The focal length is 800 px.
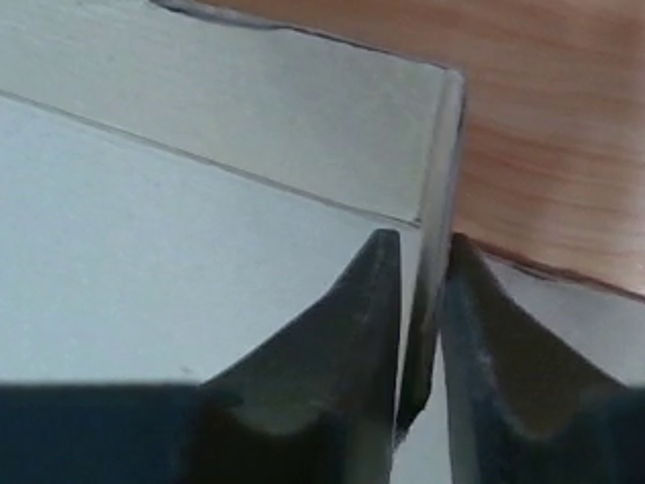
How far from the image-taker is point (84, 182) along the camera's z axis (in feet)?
0.706

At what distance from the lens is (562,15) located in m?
0.156

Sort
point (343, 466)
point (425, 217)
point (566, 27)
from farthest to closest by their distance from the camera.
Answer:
1. point (425, 217)
2. point (566, 27)
3. point (343, 466)

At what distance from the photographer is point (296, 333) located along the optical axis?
0.099 meters

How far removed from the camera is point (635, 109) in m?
0.161

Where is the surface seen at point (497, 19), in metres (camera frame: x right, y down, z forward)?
(0.037, -0.047, 0.161)

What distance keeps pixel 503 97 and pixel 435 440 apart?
97 mm

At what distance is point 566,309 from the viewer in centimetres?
18.9

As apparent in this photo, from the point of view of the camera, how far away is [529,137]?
0.172 metres

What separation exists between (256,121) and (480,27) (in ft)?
0.191

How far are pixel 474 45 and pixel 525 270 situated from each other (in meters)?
0.056

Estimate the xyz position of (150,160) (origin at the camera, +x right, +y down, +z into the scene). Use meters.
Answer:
(-0.043, -0.021, 0.206)

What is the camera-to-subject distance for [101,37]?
7.56 inches

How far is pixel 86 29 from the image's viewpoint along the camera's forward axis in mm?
192

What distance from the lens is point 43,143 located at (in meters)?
0.213

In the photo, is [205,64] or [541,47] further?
[205,64]

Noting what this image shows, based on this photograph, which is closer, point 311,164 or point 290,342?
point 290,342

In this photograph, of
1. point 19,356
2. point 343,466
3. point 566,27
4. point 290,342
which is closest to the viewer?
point 343,466

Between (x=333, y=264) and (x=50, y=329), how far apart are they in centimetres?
9.2

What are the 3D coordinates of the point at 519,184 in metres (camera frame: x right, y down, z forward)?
(0.045, -0.013, 0.178)

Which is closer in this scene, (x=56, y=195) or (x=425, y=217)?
(x=425, y=217)

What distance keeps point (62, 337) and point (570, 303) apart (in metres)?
0.145

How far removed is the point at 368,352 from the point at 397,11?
98 millimetres
